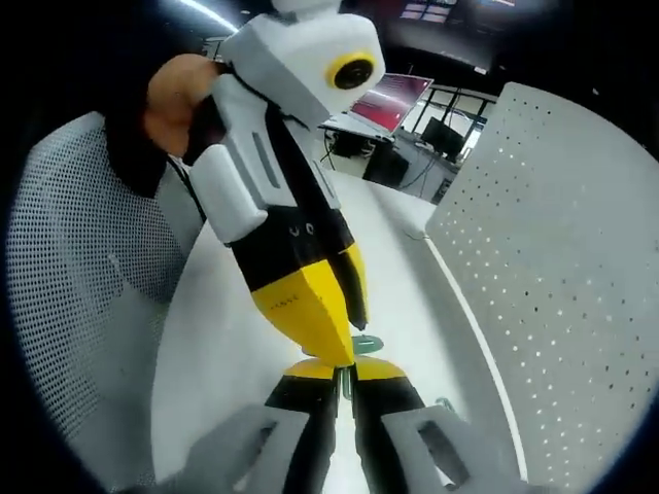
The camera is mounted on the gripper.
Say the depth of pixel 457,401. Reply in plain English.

The camera is separated from pixel 457,401 by 17.3 centimeters.

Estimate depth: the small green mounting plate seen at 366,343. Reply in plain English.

The camera is separated from the small green mounting plate seen at 366,343 by 11.6 centimeters.

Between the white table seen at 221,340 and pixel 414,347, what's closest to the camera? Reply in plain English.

Of the white table seen at 221,340 and pixel 414,347, the camera is closer to the white table seen at 221,340.

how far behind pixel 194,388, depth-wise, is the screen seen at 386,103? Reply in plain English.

How much farther the screen seen at 386,103 is than pixel 194,388 from the camera: 49.1 centimeters.

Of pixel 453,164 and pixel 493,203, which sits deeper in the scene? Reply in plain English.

As for pixel 453,164 and pixel 493,203, the farther away is pixel 453,164.

